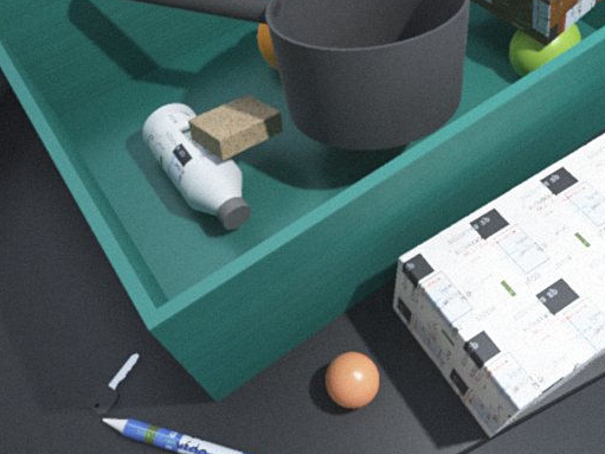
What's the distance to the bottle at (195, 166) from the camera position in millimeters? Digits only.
511

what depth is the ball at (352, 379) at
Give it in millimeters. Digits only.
415

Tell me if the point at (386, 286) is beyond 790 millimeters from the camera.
no

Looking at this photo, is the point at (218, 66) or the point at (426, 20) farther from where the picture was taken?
point at (218, 66)

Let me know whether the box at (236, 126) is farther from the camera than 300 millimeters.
yes

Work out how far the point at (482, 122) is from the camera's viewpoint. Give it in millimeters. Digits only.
378

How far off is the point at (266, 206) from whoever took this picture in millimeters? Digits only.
551

